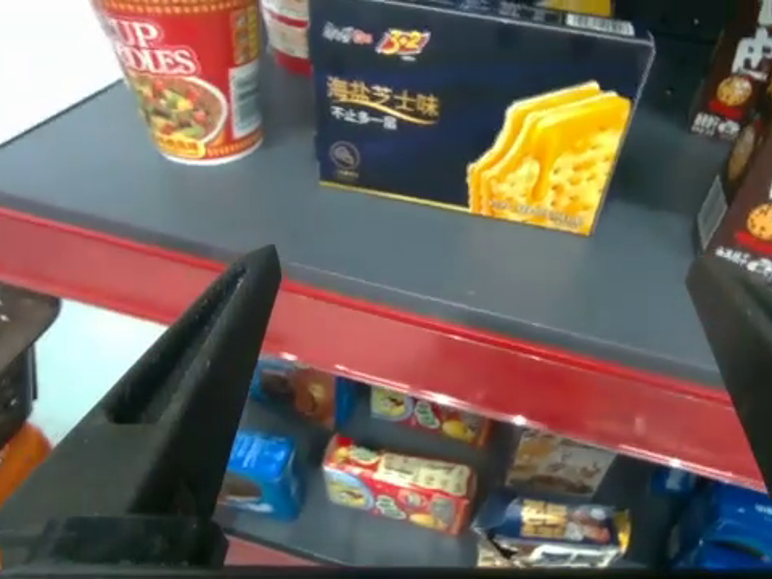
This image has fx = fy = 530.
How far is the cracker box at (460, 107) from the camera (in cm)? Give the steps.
Physical size ≈ 15.7 cm
Edges: (315, 88), (626, 130)
Size in pixels = √((626 − 315)² + (130 − 88)²) = 314 px
Distance from the camera = focal length × physical size / size in pixels = 530 × 15.7 / 314 = 26.5 cm
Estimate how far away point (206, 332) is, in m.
0.10
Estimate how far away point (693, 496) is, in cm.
61.9
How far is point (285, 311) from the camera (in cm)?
25.8
